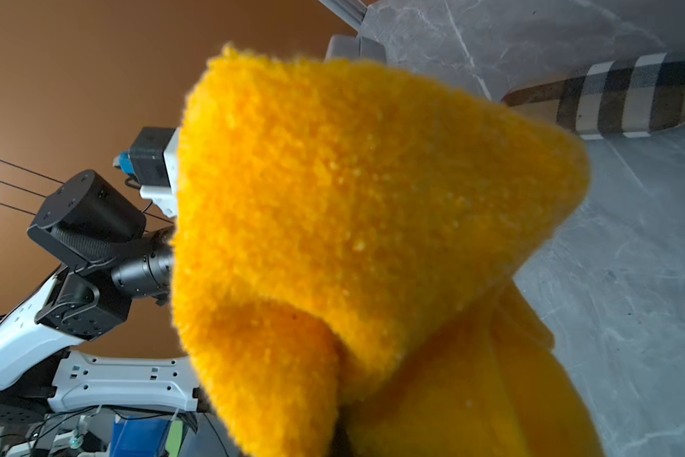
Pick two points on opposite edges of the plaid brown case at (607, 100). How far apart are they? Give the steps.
Actual size ≈ 6.3 cm
Edge pixels: (601, 63), (613, 136)
Apparent size = √((613 − 601)² + (136 − 63)²) = 74 px
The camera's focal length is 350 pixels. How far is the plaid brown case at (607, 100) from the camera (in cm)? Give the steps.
Distance from the camera = focal length × actual size ÷ apparent size = 350 × 6.3 ÷ 74 = 29.8 cm
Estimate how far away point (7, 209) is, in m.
0.67
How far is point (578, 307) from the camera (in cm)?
29.4
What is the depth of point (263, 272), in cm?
6.2
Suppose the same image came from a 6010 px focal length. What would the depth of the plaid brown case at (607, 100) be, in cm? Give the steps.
Distance from the camera = focal length × actual size ÷ apparent size = 6010 × 6.3 ÷ 74 = 511.7 cm
